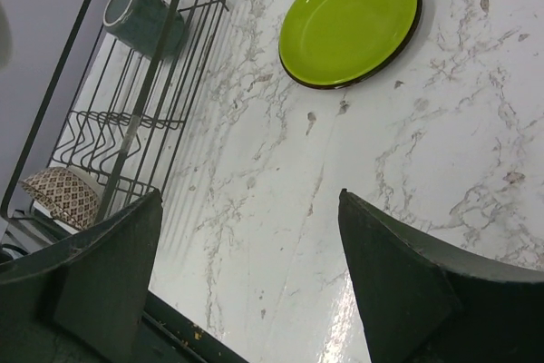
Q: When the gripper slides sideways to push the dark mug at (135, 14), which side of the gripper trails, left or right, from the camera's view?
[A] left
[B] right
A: B
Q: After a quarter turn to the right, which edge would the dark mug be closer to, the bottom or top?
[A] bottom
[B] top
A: B
